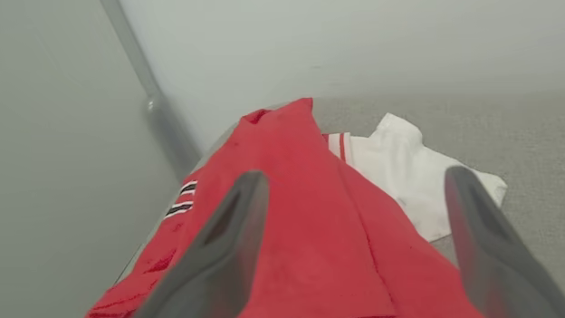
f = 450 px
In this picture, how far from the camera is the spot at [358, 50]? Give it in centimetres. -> Close to 59.2 centimetres.
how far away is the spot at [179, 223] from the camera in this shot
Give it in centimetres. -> Somewhere near 28.9 centimetres.
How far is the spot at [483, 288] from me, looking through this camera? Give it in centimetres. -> The camera is 7.4 centimetres from the spot at [483, 288].
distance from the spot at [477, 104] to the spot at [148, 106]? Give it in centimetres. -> approx 52.5 centimetres
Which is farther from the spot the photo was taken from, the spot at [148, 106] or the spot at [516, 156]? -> It would be the spot at [148, 106].
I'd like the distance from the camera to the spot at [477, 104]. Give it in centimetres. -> Maybe 37.4 centimetres.
